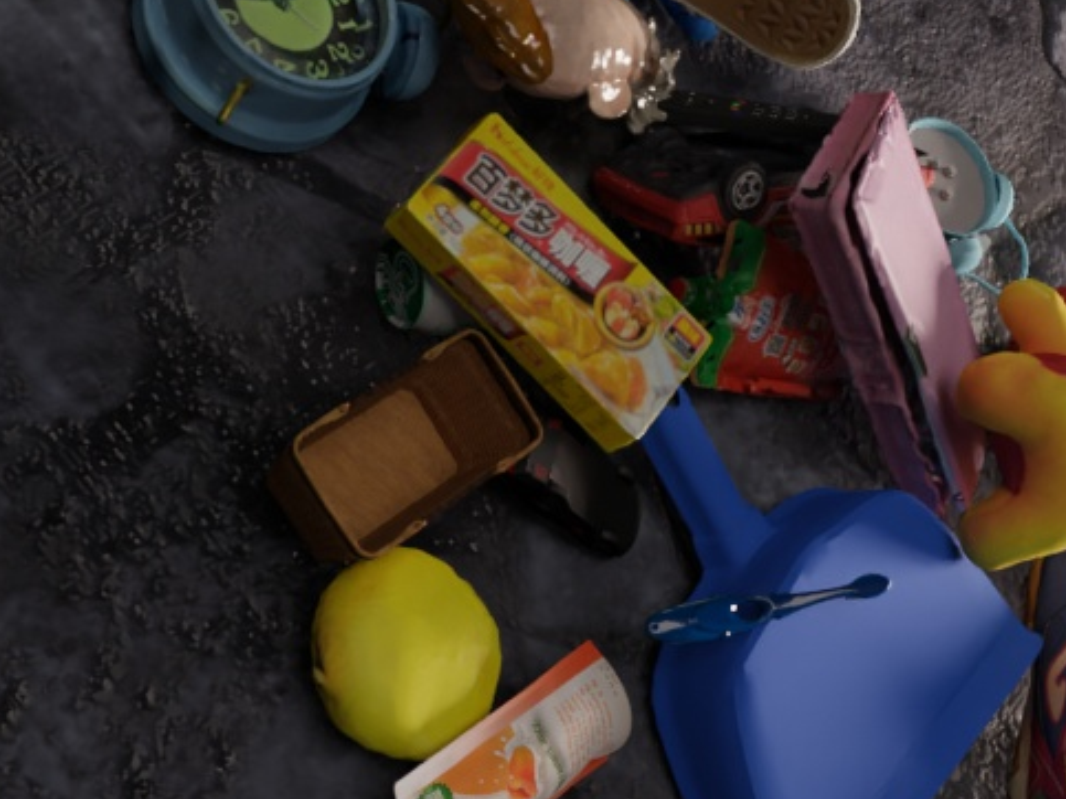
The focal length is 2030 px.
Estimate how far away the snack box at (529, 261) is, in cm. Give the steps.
Opposite edges: (434, 169), (665, 409)
Real size ≈ 15.4 cm
Size in pixels = √((665 - 434)² + (409 - 169)²) = 333 px
Distance = focal length · real size / size in pixels = 2030 · 15.4 / 333 = 93.9 cm
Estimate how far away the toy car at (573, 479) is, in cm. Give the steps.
Opposite edges: (523, 457), (636, 540)
Real size ≈ 6.7 cm
Size in pixels = √((636 - 523)² + (540 - 457)²) = 140 px
Distance = focal length · real size / size in pixels = 2030 · 6.7 / 140 = 97.2 cm
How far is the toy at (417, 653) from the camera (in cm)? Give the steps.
Opposite edges: (405, 546), (406, 761)
Real size ≈ 9.5 cm
Size in pixels = √((406 - 405)² + (761 - 546)²) = 215 px
Distance = focal length · real size / size in pixels = 2030 · 9.5 / 215 = 89.7 cm
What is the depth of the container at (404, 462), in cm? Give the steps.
Opposite edges: (288, 522), (517, 382)
Real size ≈ 12.0 cm
Size in pixels = √((517 - 288)² + (522 - 382)²) = 268 px
Distance = focal length · real size / size in pixels = 2030 · 12.0 / 268 = 90.9 cm
